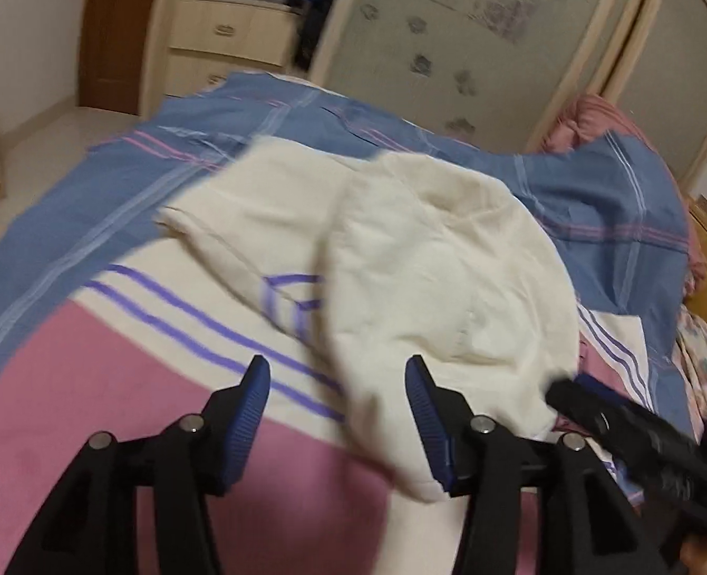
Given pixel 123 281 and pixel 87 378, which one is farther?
pixel 123 281

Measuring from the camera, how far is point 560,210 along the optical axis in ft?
2.15

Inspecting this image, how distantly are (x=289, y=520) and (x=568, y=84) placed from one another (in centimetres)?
128.6

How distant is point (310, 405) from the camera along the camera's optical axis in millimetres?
180

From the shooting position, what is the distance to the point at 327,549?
124mm

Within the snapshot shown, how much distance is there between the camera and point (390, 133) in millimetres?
620

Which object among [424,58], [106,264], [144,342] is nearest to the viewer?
[144,342]

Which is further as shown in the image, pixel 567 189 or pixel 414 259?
pixel 567 189

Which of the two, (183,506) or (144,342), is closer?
(183,506)

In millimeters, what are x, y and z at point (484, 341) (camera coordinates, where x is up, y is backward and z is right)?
(-34, -192, 83)

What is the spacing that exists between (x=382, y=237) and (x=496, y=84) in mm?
1000

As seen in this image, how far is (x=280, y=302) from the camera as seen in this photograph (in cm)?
20.9

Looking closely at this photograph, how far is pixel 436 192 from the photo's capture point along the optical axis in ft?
0.81

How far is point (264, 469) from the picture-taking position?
14.2 centimetres

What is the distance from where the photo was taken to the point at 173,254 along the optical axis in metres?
0.20

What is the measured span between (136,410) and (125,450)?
0.09m

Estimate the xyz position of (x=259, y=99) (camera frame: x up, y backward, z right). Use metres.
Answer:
(0.358, -0.526, -0.176)

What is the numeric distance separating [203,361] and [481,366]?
166mm

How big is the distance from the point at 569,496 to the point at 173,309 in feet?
0.68

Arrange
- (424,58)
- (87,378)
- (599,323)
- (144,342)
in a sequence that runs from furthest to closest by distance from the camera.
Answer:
(424,58), (599,323), (144,342), (87,378)

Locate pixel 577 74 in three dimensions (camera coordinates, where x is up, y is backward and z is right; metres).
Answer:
(0.719, -0.730, 0.784)

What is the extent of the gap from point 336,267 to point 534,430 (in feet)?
0.52

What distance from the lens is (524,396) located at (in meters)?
0.18
